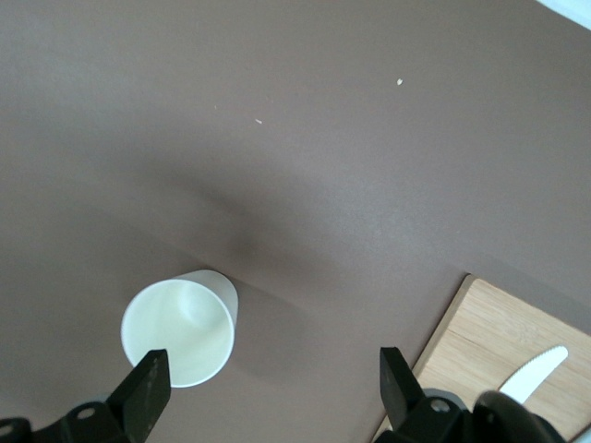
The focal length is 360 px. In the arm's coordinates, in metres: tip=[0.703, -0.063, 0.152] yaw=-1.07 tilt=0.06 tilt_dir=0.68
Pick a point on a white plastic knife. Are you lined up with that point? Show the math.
White plastic knife: pixel (537, 372)
Going straight down, the gripper lands at: (285, 280)
Error right in the picture ≈ 0.215 m
Error up in the picture ≈ -0.079 m
Picture right, in the arm's axes = (cos(yaw), sin(yaw)) = (cos(-1.07), sin(-1.07)) = (0.480, -0.877)
Picture up, in the arm's axes = (-sin(yaw), cos(yaw)) = (0.877, 0.480)
Move = error right · picture right + error up · picture up = 0.215 · (0.480, -0.877) + (-0.079) · (0.877, 0.480) = (0.034, -0.226) m
Target = tip + move = (0.703, -0.063) + (0.034, -0.226) = (0.737, -0.289) m
Distance to move = √(0.034² + (-0.226)²) = 0.229 m
Lined up (within 0.02 m)? 0.229 ≥ 0.02, so no
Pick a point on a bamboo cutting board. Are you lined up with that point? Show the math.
Bamboo cutting board: pixel (494, 337)
Going straight down, the gripper lands at: (285, 280)
Error right in the picture ≈ 0.177 m
Error up in the picture ≈ -0.048 m
Picture right, in the arm's axes = (cos(yaw), sin(yaw)) = (cos(-1.07), sin(-1.07)) = (0.480, -0.877)
Picture up, in the arm's axes = (-sin(yaw), cos(yaw)) = (0.877, 0.480)
Move = error right · picture right + error up · picture up = 0.177 · (0.480, -0.877) + (-0.048) · (0.877, 0.480) = (0.043, -0.178) m
Target = tip + move = (0.703, -0.063) + (0.043, -0.178) = (0.746, -0.241) m
Distance to move = √(0.043² + (-0.178)²) = 0.183 m
Lined up (within 0.02 m)? 0.183 ≥ 0.02, so no
